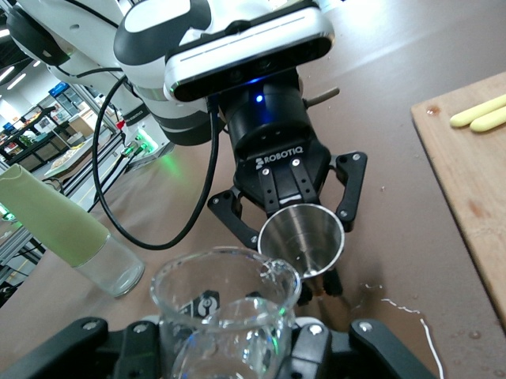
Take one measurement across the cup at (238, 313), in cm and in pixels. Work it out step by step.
Actual size ~ 4.8 cm
Endpoints: (161, 313), (292, 313)
Apparent size = 292 - 161 = 131 px
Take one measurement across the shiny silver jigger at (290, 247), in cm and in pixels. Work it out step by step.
Actual size ~ 5.2 cm
Endpoints: (257, 245), (341, 251)
Apparent size = sqrt((341 - 257)**2 + (251 - 245)**2) = 84 px
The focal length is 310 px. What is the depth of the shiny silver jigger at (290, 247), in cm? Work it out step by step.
Depth = focal length * actual size / apparent size = 310 * 5.2 / 84 = 19.2 cm
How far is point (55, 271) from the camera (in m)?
0.696
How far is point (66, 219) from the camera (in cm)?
42.1
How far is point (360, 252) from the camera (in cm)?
31.3
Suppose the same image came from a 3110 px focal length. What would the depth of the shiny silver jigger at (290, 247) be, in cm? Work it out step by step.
Depth = focal length * actual size / apparent size = 3110 * 5.2 / 84 = 192.5 cm
